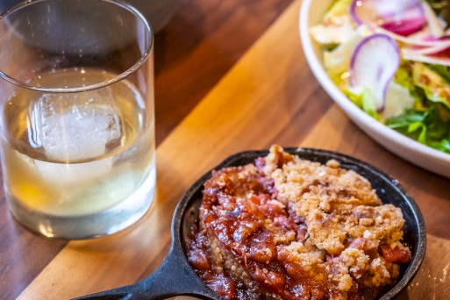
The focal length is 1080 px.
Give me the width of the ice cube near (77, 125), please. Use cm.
4.8

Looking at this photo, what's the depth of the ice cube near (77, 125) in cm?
60.9

